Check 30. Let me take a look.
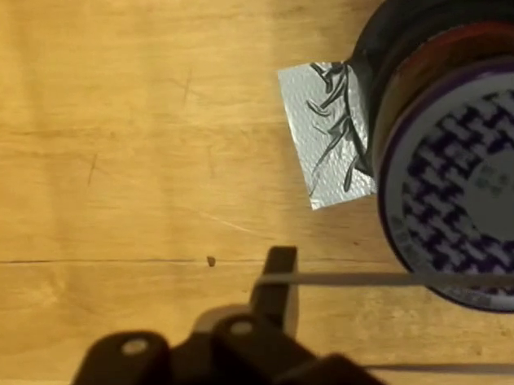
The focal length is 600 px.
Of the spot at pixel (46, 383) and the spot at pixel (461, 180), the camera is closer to the spot at pixel (461, 180).
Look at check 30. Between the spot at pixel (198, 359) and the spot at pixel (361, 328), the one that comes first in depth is the spot at pixel (198, 359).
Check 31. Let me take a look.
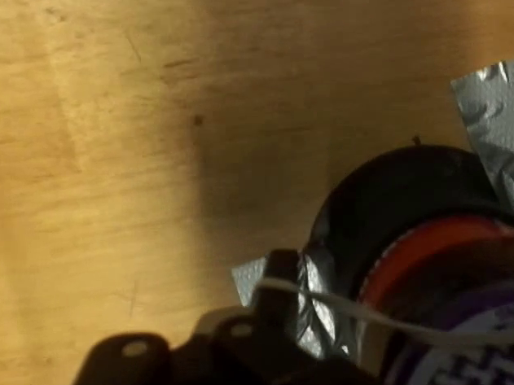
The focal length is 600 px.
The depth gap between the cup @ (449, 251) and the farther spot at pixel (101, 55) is 8.5 centimeters.
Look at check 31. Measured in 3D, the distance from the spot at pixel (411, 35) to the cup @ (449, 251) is 11.1 centimeters.
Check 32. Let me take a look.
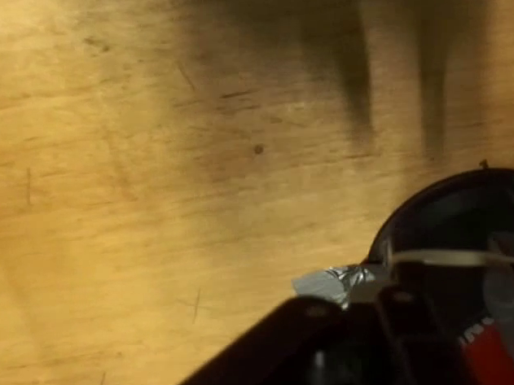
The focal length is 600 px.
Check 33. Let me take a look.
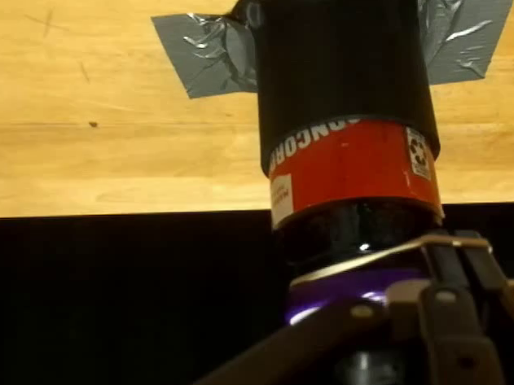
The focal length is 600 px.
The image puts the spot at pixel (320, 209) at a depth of 22.1 centimeters.
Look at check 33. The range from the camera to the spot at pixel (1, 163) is 41.7 centimeters.
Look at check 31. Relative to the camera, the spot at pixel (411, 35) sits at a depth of 24.2 centimeters.
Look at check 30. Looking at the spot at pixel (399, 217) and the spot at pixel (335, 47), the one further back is the spot at pixel (335, 47).
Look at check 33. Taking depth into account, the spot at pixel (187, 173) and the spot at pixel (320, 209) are 23.5 centimeters apart.
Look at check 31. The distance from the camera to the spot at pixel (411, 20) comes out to 24.1 centimeters.
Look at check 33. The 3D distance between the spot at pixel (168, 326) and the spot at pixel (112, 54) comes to 40.3 centimeters.
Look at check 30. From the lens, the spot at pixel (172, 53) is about 29.0 centimeters away.
